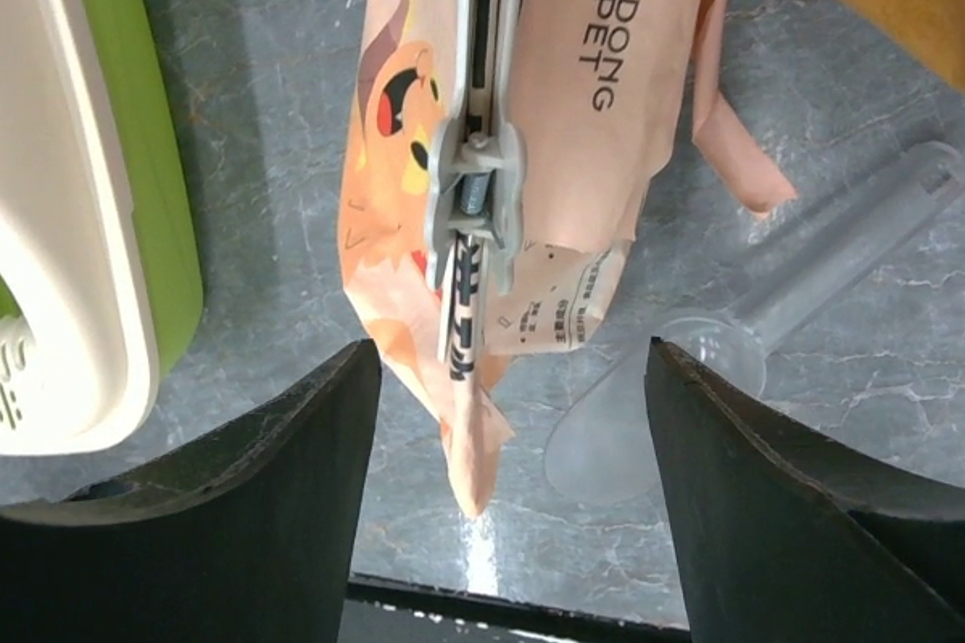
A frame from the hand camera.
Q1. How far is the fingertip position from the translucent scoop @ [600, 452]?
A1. approximately 255 millimeters

